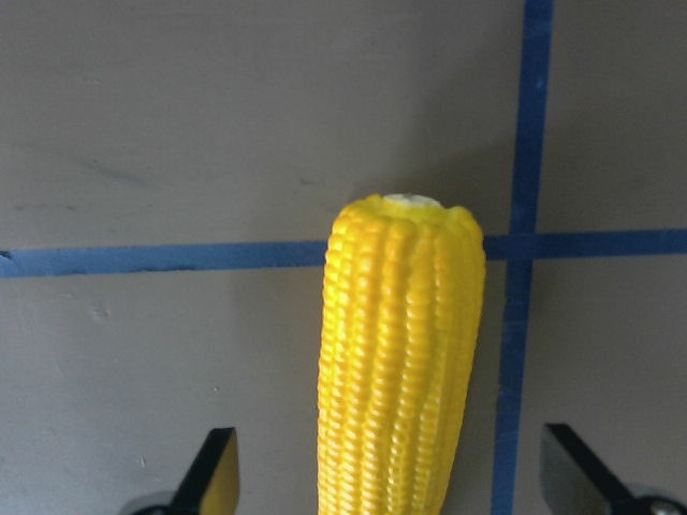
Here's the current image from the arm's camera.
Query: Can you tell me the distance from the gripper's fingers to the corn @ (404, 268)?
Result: 59 mm
